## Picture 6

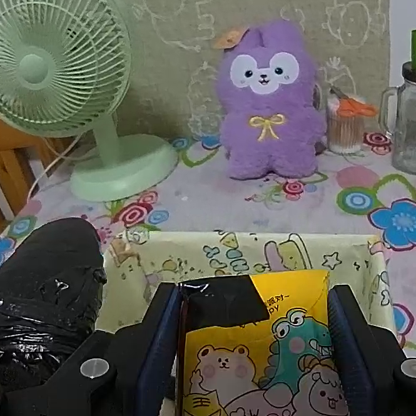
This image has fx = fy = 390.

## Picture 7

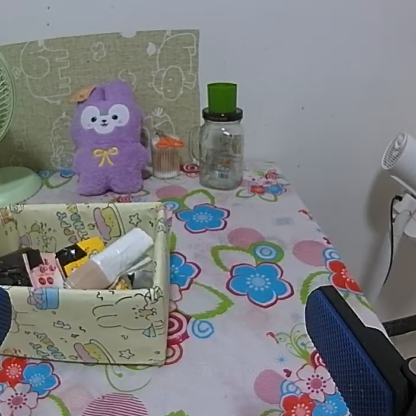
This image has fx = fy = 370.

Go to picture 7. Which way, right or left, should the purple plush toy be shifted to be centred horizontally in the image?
right

